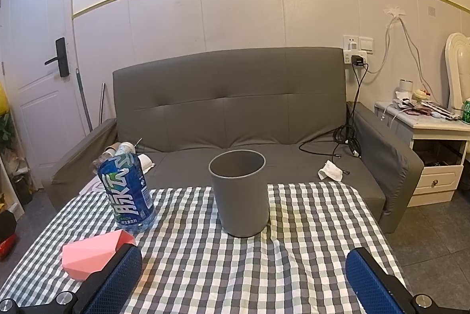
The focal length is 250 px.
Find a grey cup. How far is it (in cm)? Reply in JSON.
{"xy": [252, 209], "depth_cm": 30.7}
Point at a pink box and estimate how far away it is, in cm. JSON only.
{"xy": [85, 257], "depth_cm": 23.5}
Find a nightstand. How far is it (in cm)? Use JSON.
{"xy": [438, 176], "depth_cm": 97.3}
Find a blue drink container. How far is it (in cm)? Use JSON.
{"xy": [122, 178], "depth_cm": 30.2}
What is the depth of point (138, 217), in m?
0.337
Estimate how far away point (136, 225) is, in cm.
34.0
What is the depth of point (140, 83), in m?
1.083
